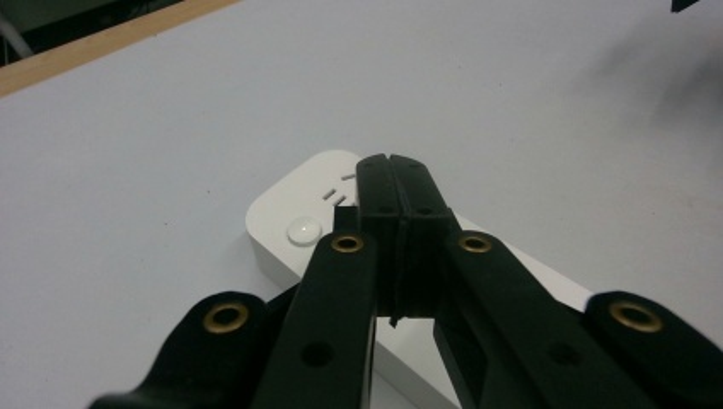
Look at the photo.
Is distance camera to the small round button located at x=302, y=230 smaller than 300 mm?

Yes

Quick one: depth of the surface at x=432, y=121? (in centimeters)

25.9 cm

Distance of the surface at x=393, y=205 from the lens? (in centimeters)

8.7 cm

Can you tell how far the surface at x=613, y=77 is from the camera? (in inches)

11.4 in

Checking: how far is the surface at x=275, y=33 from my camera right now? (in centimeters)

35.1 cm

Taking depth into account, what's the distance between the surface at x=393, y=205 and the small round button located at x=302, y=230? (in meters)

0.081 m

